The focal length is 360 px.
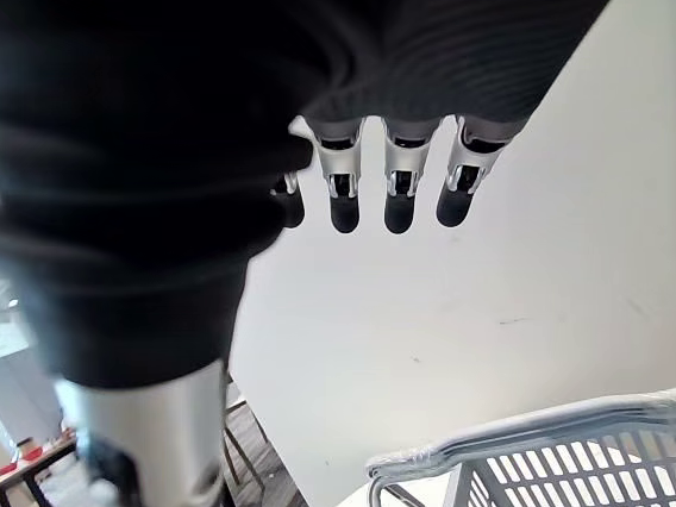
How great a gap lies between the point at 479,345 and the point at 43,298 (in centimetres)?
55.1

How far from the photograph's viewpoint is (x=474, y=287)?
50.9cm

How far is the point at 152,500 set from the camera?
77 millimetres

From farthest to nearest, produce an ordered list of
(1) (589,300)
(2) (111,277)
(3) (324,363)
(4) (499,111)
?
(3) (324,363) → (1) (589,300) → (4) (499,111) → (2) (111,277)

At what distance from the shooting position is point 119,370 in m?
0.07

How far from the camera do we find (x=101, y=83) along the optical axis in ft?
0.16

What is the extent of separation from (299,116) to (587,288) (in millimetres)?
505

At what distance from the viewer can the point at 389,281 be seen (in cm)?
56.1

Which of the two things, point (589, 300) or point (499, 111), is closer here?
point (499, 111)

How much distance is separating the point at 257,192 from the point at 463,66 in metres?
0.05

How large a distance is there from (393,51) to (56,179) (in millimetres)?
62

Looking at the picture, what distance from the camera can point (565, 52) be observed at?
2.70 inches

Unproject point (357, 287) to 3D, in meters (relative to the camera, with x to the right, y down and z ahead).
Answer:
(0.033, 0.057, 0.588)

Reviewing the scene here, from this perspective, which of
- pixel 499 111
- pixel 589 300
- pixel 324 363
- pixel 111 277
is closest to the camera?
pixel 111 277

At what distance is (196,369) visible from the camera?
0.07 metres

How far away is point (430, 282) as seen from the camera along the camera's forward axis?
53.5 cm

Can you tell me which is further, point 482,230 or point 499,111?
point 482,230

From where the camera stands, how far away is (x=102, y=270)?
0.203 feet

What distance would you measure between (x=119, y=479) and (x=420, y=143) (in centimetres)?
14.6

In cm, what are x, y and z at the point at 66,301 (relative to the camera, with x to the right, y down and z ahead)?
(-4.6, 0.8, 6.1)

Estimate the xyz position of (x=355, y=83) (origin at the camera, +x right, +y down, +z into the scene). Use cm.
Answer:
(0.3, -3.3, 7.3)

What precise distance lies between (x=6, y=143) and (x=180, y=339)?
1.66 inches

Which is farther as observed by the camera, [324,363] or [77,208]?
[324,363]
